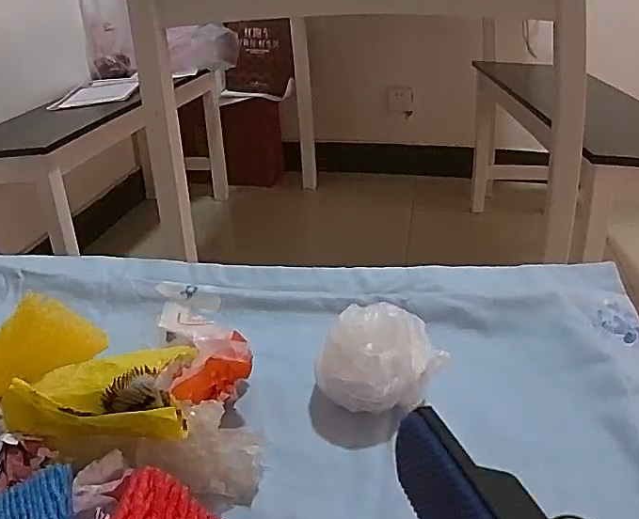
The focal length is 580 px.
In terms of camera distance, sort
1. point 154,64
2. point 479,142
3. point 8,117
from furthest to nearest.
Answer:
1. point 479,142
2. point 8,117
3. point 154,64

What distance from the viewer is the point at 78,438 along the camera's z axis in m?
0.23

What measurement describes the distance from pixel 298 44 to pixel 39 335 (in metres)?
1.65

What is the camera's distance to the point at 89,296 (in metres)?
0.40

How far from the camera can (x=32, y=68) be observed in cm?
130.2

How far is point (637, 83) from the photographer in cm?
172.2

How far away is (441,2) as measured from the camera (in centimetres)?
68.9

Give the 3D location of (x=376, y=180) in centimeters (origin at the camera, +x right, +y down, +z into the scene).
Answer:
(20.2, -27.0, 197.8)

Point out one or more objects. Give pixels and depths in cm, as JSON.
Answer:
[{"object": "desk", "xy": [521, 431], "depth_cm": 28.3}]

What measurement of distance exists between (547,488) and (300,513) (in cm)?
11.9

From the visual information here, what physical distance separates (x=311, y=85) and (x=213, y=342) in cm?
176.0

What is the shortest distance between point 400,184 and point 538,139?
0.90m

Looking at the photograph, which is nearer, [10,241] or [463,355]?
[463,355]

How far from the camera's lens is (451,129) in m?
1.95

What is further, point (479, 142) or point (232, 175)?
point (232, 175)

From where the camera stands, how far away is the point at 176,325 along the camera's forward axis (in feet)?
1.02

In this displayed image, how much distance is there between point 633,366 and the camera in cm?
31.3

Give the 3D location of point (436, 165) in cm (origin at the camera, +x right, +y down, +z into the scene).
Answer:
(41.8, -32.6, 200.0)
